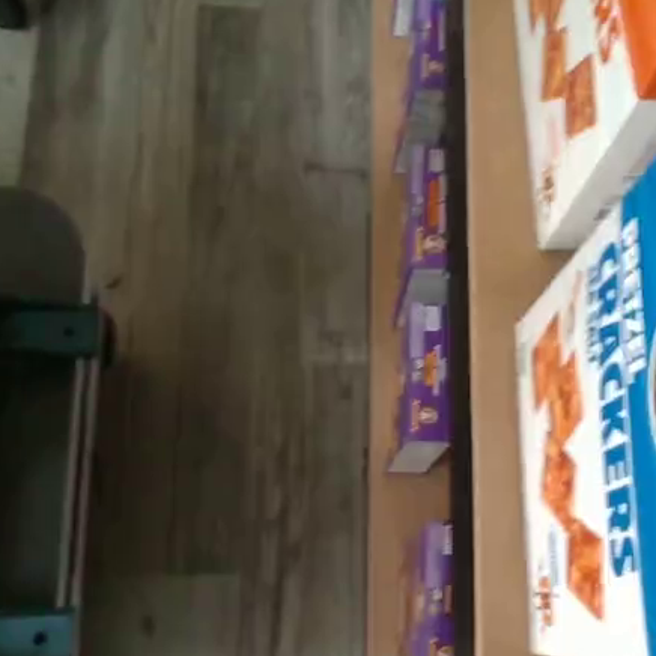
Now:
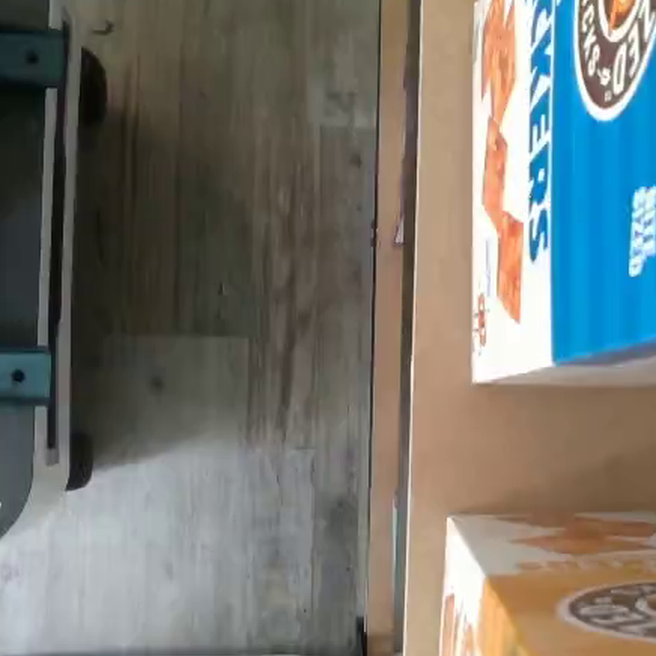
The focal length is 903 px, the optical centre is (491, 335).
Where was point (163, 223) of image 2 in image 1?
[160, 462]
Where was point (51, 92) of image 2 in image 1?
[81, 361]
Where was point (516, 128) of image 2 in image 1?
[586, 456]
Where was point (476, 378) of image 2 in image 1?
[535, 650]
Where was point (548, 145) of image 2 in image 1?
[629, 487]
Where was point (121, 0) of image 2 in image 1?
[128, 256]
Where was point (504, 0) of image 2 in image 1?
[561, 346]
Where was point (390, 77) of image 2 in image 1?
[380, 319]
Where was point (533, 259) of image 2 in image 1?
[617, 574]
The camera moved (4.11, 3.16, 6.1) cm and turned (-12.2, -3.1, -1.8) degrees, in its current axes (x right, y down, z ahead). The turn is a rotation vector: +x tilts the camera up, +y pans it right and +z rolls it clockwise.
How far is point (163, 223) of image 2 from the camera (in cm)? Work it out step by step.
Same point in image 1: (160, 462)
Lens distortion: small
With the camera's turn undone = (160, 462) rotated by (12.2, 3.1, 1.8) degrees = (216, 259)
Shift in x = 216 - 163 = 53 px
Pixels from centre = 216 - 491 = -275 px
Depth = (focal length · move right - pixels from centre · move ahead) / shift = (903 · 4.11 - (-275) · 6.1) / 53 = (3711.33 - (-1677.5)) / 53 = 5388.83 / 53 = 101.7 cm
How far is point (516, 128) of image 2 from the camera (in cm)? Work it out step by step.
Same point in image 1: (586, 456)
Lens distortion: small
With the camera's turn undone = (586, 456) rotated by (12.2, 3.1, 1.8) degrees = (634, 267)
Shift in y = 267 - 128 = 139 px
Pixels from centre = 267 - 335 = -68 px
Depth = (focal length · move down - pixels from centre · move ahead) / shift = (903 · 3.16 - (-68) · 6.1) / 139 = (2853.48 - (-414.8)) / 139 = 3268.28 / 139 = 23.5 cm
